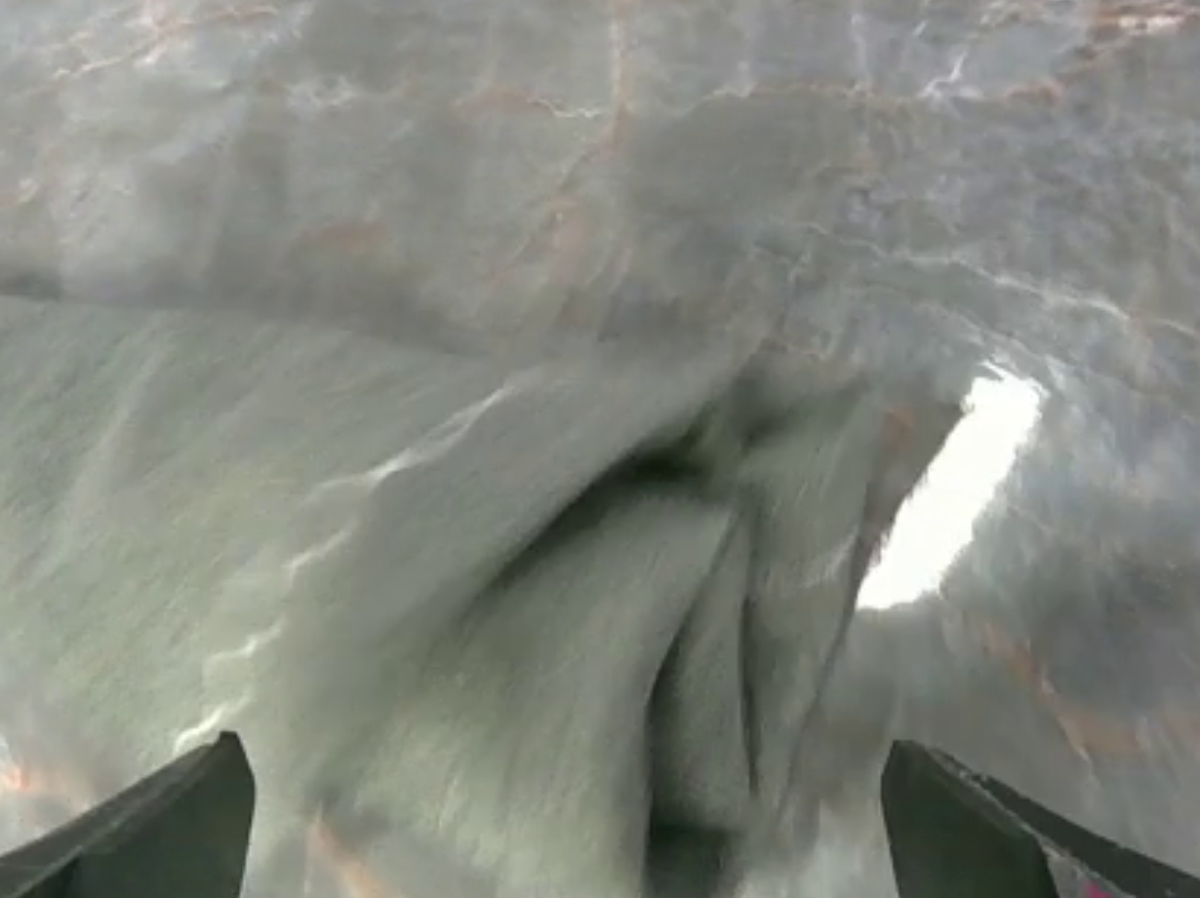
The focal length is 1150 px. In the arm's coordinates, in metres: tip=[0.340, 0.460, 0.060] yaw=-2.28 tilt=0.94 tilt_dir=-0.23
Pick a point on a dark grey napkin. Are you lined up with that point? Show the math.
Dark grey napkin: pixel (516, 612)
Where the gripper would land if lowered vertically: (581, 769)
Error right in the image ≈ -0.009 m
Error up in the image ≈ 0.021 m
Image right, in the arm's axes = (cos(yaw), sin(yaw)) = (cos(-2.28), sin(-2.28)) = (-0.651, -0.759)
Image up, in the arm's axes = (-sin(yaw), cos(yaw)) = (0.759, -0.651)
Move = error right × image right + error up × image up = -0.009 × (-0.651, -0.759) + 0.021 × (0.759, -0.651) = (0.022, -0.007) m
Target = tip + move = (0.340, 0.460) + (0.022, -0.007) = (0.362, 0.453) m
Length of the move = √(0.022² + (-0.007)²) = 0.023 m
Lined up (within 0.02 m)? 0.023 ≥ 0.02, so no
